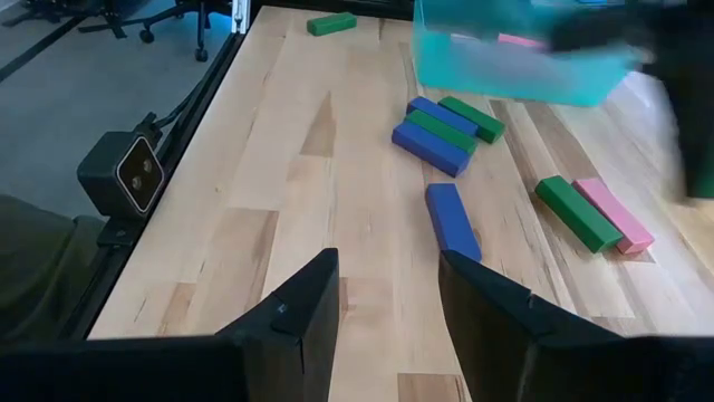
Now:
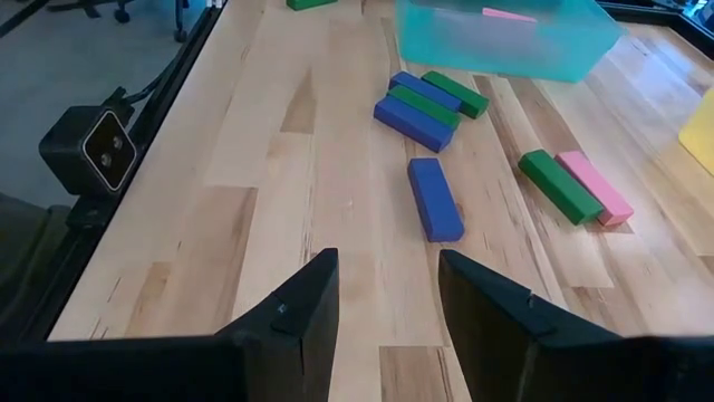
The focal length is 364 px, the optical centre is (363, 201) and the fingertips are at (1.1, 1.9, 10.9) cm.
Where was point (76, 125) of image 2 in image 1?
[111, 151]
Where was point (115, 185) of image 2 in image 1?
[144, 207]
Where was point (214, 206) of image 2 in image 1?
[237, 228]
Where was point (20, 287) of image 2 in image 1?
[41, 300]
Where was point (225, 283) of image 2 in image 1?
[247, 305]
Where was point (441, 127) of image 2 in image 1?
[458, 152]
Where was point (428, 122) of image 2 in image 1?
[446, 147]
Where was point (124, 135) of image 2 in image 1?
[153, 159]
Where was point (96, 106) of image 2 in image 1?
[129, 132]
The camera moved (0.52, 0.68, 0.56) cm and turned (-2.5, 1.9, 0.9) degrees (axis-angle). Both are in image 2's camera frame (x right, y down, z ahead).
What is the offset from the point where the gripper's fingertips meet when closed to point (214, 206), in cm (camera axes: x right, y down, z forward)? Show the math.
Match in image 1: (237, 228)
Lens distortion: small
Corrected for the turn = (237, 228) rotated by (2.5, -1.9, -0.9) degrees = (224, 214)
Disparity in x = 224 - 214 = 10 px
Pixels from centre = 224 - 363 = -139 px
Depth = (focal length * move right - pixels from centre * move ahead) / disparity = (364 * 0.52 - (-139) * 0.56) / 10 = (189.28 - (-77.84)) / 10 = 267.12 / 10 = 26.7 cm
Right of the camera = (x - centre x) * depth / focal length = (214 - 363) * 26.7 / 364 = -10.9 cm
Down from the camera = (y - centre y) * depth / focal length = (206 - 201) * 26.7 / 364 = 0.4 cm
From the fingertips = (right, down, depth) - fingertips = (-10.9, 0.4, 26.7) - (1.1, 1.9, 10.9) = (-12.0, -1.5, 15.8) cm
Would the fingertips close on that exact spot? no
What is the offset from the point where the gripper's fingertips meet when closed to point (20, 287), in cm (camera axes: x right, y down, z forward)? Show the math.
Match in image 1: (41, 300)
Lens distortion: small
Corrected for the turn = (41, 300) rotated by (2.5, -1.9, -0.9) degrees = (24, 291)
Disparity in x = 24 - 20 = 4 px, too small to triangulate
Estimated depth: about 21.3 cm
Right of the camera: about -20.4 cm
Down from the camera: about 5.1 cm
From the fingertips = (right, down, depth) - fingertips = (-20.4, 5.1, 21.3) - (1.1, 1.9, 10.9) = (-21.5, 3.2, 10.4) cm
Would the fingertips close on that exact spot? no
